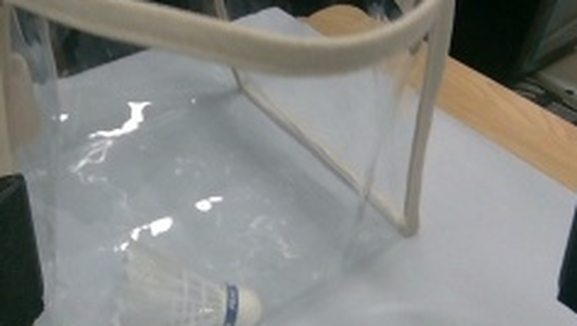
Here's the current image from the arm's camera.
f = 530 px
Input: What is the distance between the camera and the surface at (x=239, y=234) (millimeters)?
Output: 346 mm
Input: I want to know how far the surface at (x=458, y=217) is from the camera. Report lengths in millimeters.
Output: 363 mm
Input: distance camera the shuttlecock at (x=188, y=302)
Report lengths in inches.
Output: 11.5 in
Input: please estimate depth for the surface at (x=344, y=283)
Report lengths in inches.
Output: 12.6 in
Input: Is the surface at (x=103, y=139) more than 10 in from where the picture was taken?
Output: yes
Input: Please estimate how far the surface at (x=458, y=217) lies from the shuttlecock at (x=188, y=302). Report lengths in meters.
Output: 0.190 m
